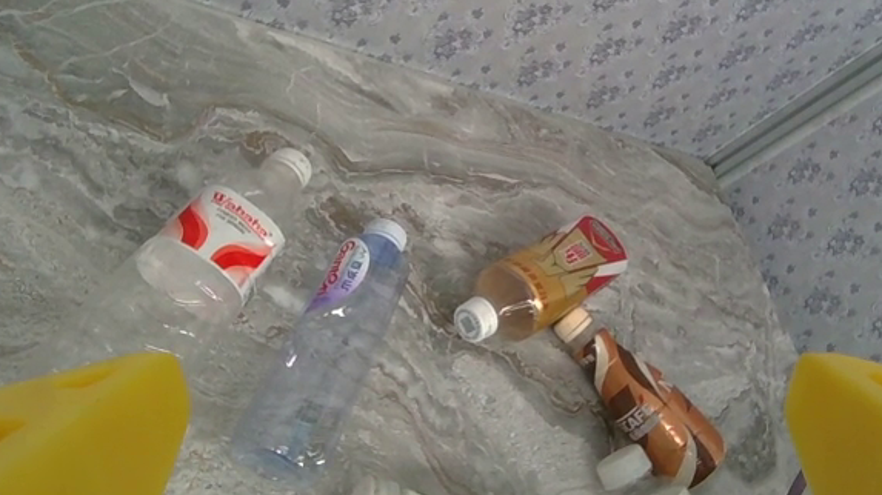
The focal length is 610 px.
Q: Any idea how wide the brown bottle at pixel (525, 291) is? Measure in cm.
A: 6 centimetres
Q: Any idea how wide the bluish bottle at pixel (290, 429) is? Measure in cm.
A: 5 centimetres
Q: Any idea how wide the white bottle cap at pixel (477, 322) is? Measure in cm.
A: 3 centimetres
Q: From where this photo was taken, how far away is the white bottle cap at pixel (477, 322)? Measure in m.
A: 0.44 metres
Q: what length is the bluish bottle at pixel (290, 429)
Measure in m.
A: 0.18 metres
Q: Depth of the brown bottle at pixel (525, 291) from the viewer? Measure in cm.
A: 46 centimetres
